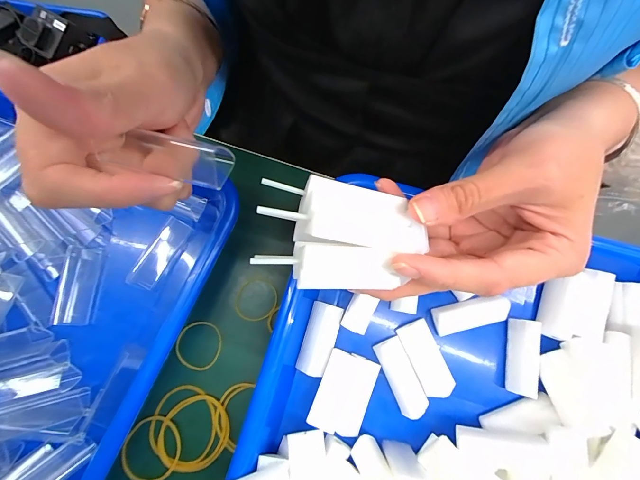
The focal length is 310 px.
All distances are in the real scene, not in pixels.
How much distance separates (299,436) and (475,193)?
16.3 cm

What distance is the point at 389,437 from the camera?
0.661ft

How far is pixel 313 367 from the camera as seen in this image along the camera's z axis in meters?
0.20

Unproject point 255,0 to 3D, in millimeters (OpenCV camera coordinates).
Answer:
(-34, -128, 168)

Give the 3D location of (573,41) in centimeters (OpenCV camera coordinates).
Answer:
(10.2, -8.0, 12.7)

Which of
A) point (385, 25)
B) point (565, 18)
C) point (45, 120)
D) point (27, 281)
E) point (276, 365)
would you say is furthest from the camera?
point (27, 281)

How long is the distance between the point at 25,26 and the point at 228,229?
630mm

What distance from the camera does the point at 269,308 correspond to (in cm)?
22.6

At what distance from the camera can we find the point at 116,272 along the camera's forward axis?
229mm

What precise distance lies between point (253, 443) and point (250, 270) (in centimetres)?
10.9

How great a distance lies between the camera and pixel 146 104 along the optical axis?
122 mm

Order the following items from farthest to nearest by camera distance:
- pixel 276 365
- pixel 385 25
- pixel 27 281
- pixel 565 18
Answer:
pixel 27 281, pixel 276 365, pixel 385 25, pixel 565 18

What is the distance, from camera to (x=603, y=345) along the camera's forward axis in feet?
0.62

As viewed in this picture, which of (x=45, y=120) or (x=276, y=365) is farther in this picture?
(x=276, y=365)

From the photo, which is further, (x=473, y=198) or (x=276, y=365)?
(x=276, y=365)

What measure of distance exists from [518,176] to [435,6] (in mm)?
80

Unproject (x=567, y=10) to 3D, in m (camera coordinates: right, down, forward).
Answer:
(0.094, -0.087, 0.120)

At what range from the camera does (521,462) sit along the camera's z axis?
176 millimetres

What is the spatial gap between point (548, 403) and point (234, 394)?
0.20m

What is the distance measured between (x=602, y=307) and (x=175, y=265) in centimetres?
28.6

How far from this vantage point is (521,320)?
20.1 cm

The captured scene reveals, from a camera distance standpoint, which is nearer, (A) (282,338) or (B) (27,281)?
(A) (282,338)

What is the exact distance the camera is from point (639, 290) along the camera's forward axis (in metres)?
0.20
